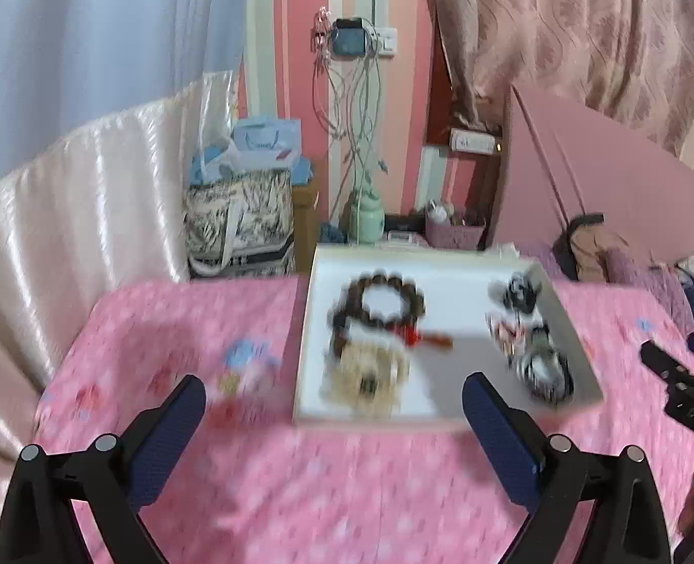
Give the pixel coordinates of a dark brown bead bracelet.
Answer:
(386, 299)

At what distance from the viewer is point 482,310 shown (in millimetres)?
382

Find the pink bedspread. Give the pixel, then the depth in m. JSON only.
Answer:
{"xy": [332, 526], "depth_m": 0.195}

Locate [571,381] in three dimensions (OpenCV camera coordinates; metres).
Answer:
(0.259, 0.110, 0.280)

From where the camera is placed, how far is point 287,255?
672 millimetres

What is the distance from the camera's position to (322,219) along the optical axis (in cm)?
106.5

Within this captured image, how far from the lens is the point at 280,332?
333 mm

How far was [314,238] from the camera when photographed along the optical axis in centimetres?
88.9

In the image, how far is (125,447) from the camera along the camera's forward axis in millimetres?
58

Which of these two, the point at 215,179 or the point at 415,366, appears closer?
the point at 415,366

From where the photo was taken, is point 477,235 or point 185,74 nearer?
point 185,74

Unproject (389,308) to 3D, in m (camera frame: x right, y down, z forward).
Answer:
(0.051, 0.031, 0.377)

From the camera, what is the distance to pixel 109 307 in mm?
347

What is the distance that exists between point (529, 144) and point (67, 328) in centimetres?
114.5

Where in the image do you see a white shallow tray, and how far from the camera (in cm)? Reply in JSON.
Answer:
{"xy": [439, 266], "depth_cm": 42.4}

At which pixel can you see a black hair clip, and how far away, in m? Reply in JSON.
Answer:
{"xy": [518, 291], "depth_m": 0.368}

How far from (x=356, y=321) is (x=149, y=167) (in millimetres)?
351

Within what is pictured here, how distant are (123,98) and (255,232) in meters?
0.36

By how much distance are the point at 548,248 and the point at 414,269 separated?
821mm

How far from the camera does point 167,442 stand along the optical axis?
0.237 feet

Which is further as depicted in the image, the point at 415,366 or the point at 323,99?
the point at 323,99
